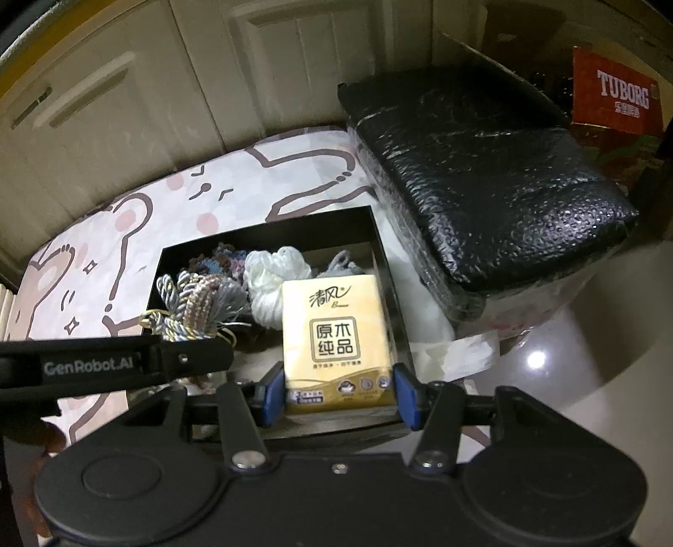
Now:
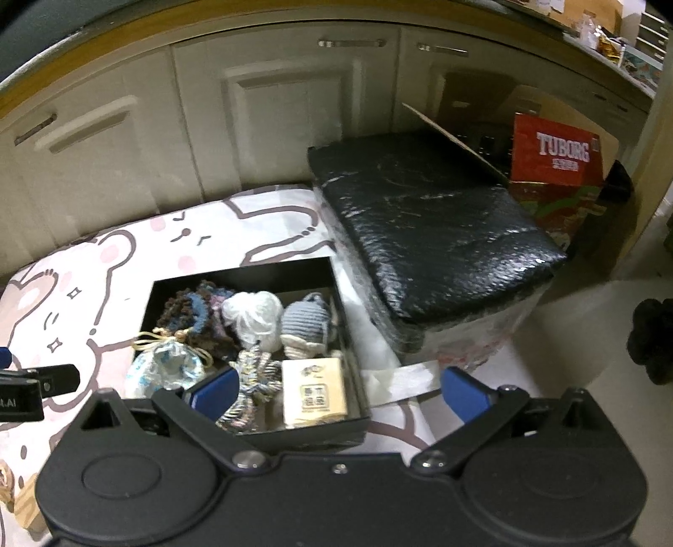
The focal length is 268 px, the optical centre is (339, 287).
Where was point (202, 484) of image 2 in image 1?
on the gripper
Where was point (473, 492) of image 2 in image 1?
on the gripper
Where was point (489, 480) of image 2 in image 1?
on the gripper
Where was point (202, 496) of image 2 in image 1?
on the gripper
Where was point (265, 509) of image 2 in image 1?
on the gripper
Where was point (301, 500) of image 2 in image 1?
on the gripper
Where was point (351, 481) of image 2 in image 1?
on the gripper
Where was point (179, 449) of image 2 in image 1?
on the gripper
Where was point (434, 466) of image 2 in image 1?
on the gripper
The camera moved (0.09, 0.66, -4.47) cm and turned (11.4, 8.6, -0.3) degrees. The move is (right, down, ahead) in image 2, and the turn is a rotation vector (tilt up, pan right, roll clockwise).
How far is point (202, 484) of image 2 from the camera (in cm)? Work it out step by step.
Same point in image 1: it moves with the camera, so can't triangulate
Estimated depth ≈ 4.1 cm
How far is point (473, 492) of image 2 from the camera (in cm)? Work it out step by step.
Same point in image 1: it moves with the camera, so can't triangulate
Estimated depth ≈ 3.9 cm
